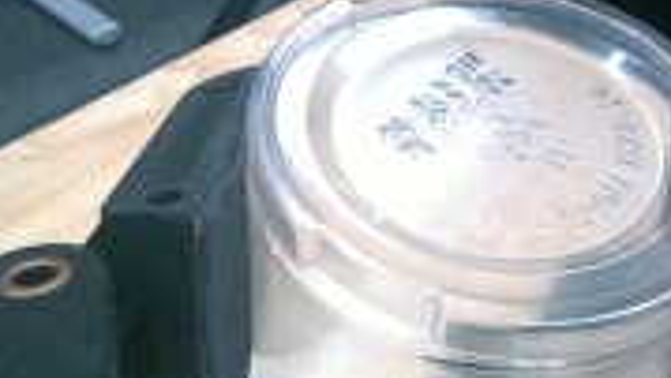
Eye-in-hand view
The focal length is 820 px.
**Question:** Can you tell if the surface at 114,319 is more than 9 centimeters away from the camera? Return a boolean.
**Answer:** False

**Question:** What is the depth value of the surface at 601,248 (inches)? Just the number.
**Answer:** 2.9

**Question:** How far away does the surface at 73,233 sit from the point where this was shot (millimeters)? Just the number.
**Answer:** 464

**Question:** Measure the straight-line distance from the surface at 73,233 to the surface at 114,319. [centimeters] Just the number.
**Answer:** 41.5

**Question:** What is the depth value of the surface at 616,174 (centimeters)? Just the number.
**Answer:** 7.9

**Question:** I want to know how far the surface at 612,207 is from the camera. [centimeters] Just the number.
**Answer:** 7.7

